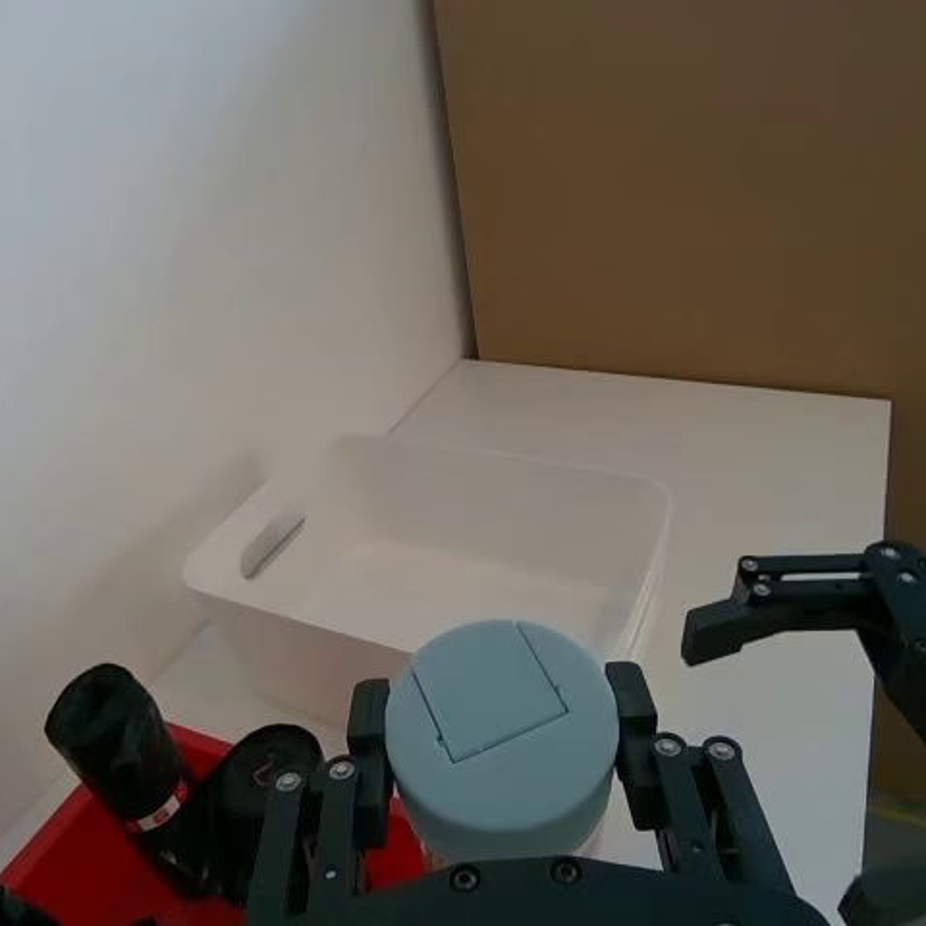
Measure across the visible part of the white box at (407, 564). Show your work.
Real size: about 32.0 cm
Opposite edges: (206, 610), (669, 506)
Size in the image = sqrt((669 - 206)^2 + (610 - 506)^2) = 475 px
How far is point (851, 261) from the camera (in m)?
0.707
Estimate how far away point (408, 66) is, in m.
0.775
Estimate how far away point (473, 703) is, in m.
0.165
